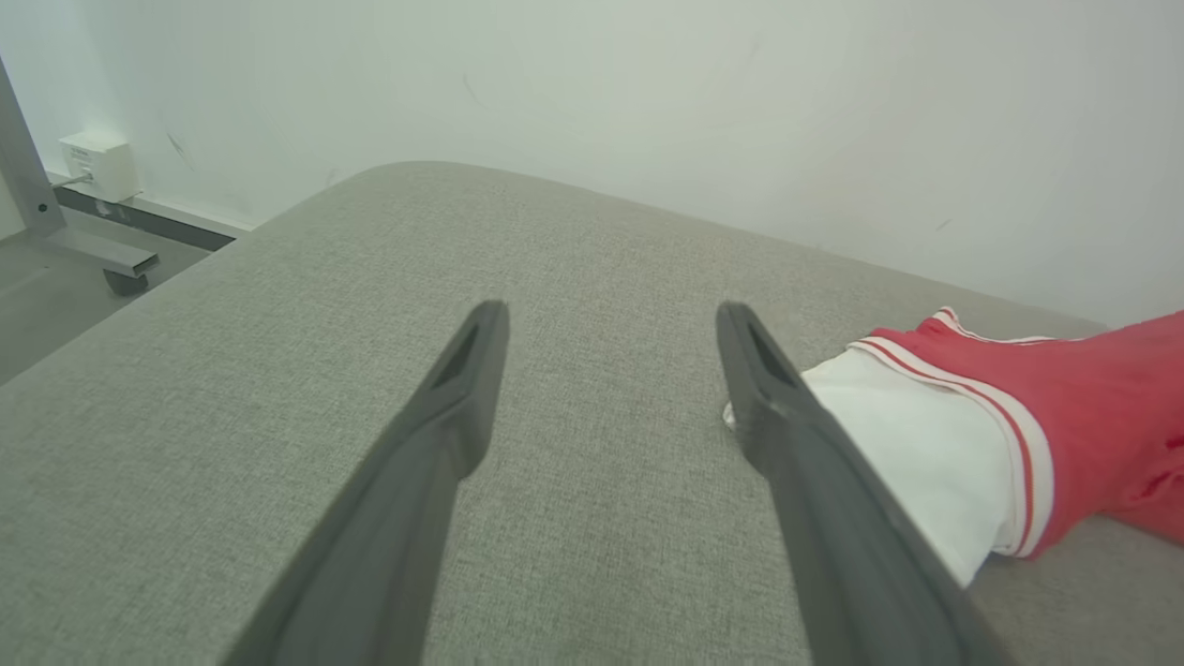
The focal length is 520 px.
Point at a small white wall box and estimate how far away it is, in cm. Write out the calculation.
Location: (100, 165)
Opposite edges: (89, 129), (114, 203)
Size in the image = √((114 - 89)² + (203 - 129)²) = 78 px
Real size ≈ 11.6 cm
Depth = focal length × real size / size in the image = 520 × 11.6 / 78 = 77.3 cm
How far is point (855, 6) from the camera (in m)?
0.505
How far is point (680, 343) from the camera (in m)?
0.287
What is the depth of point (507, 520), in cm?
19.6
